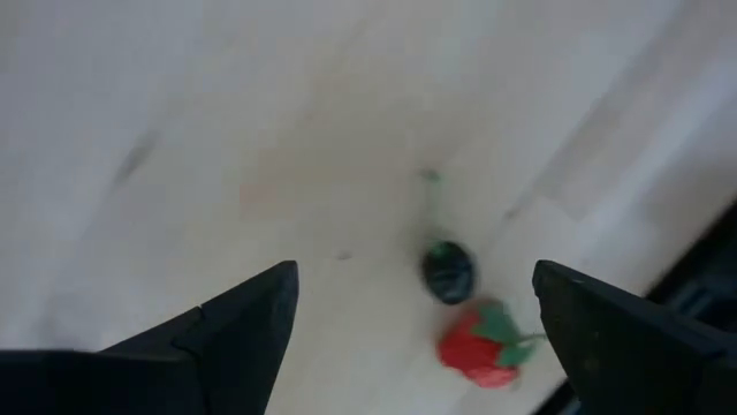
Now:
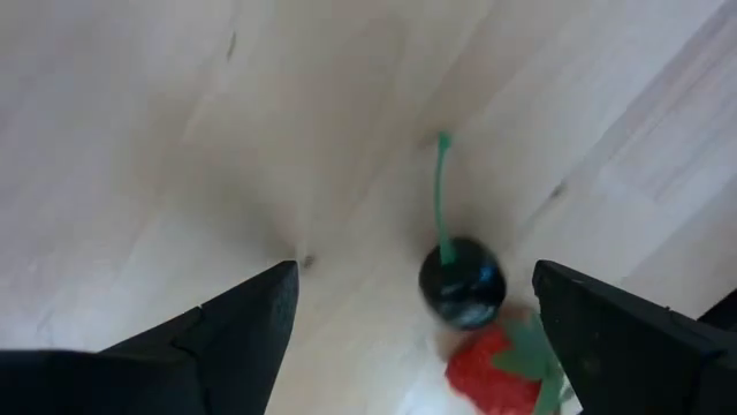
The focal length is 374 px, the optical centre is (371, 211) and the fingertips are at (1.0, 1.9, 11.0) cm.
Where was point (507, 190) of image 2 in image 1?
[476, 211]
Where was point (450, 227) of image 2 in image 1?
[440, 235]
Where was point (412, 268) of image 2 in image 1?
[412, 265]
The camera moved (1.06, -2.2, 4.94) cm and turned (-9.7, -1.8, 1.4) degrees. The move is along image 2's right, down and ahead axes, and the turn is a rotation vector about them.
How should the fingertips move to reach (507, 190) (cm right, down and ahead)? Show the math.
In image 1: (476, 211)
Lens distortion: small
Corrected for the turn = (476, 211) rotated by (9.7, 1.8, -1.4) degrees = (490, 144)
Parallax in y = 144 − 190 = -46 px
Pixels from centre = 144 − 211 = -67 px
Depth = (focal length × move down − pixels from centre × move ahead) ÷ parallax = (374 × (-2.2) − (-67) × 4.94) ÷ (-46) = (-822.8 − (-330.98)) ÷ (-46) = -491.82 ÷ (-46) = 10.7 cm
Right of the camera = (x − centre x) × depth ÷ focal length = (507 − 371) × 10.7 ÷ 374 = 3.9 cm
Down from the camera = (y − centre y) × depth ÷ focal length = (190 − 211) × 10.7 ÷ 374 = -0.6 cm
Offset = (right, down, depth) − fingertips = (3.9, -0.6, 10.7) − (1.0, 1.9, 11.0) = (2.9, -2.5, -0.3) cm
If I closed now, would that point be between the fingertips? no
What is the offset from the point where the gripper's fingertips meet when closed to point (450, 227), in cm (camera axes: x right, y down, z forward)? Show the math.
In image 1: (440, 235)
Lens distortion: small
Corrected for the turn = (440, 235) rotated by (9.7, 1.8, -1.4) degrees = (452, 170)
Parallax in y = 170 − 227 = -57 px
Pixels from centre = 170 − 211 = -41 px
Depth = (focal length × move down − pixels from centre × move ahead) ÷ parallax = (374 × (-2.2) − (-41) × 4.94) ÷ (-57) = (-822.8 − (-202.54)) ÷ (-57) = -620.26 ÷ (-57) = 10.9 cm
Right of the camera = (x − centre x) × depth ÷ focal length = (450 − 371) × 10.9 ÷ 374 = 2.3 cm
Down from the camera = (y − centre y) × depth ÷ focal length = (227 − 211) × 10.9 ÷ 374 = 0.5 cm
Offset = (right, down, depth) − fingertips = (2.3, 0.5, 10.9) − (1.0, 1.9, 11.0) = (1.3, -1.4, -0.1) cm
If I closed now, would that point be between the fingertips? maybe
